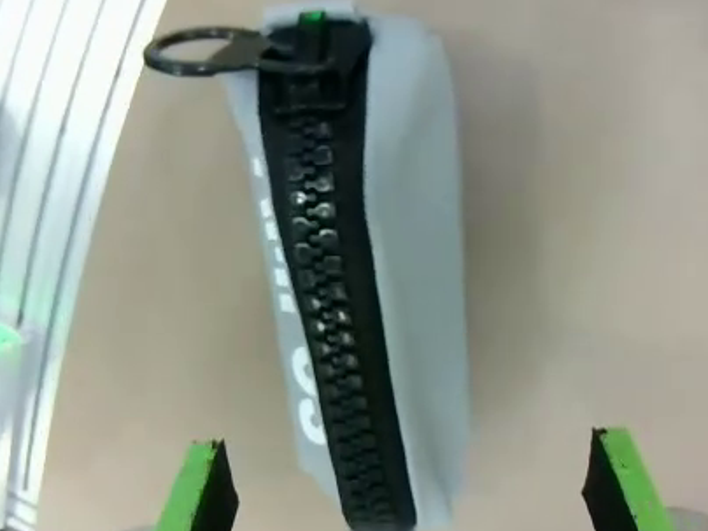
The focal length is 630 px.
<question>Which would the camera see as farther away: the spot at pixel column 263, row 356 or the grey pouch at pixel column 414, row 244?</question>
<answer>The spot at pixel column 263, row 356.</answer>
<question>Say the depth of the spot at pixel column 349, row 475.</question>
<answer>21.3cm.</answer>
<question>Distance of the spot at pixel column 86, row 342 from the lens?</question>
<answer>31.1cm.</answer>
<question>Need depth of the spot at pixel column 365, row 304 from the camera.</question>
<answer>18.9cm.</answer>
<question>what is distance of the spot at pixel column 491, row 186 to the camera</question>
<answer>27.0cm.</answer>
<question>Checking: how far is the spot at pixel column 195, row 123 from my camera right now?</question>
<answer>27.6cm.</answer>
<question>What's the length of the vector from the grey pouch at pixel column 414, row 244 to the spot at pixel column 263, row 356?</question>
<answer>12.6cm.</answer>
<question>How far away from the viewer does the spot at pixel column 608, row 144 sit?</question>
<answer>25.9cm.</answer>
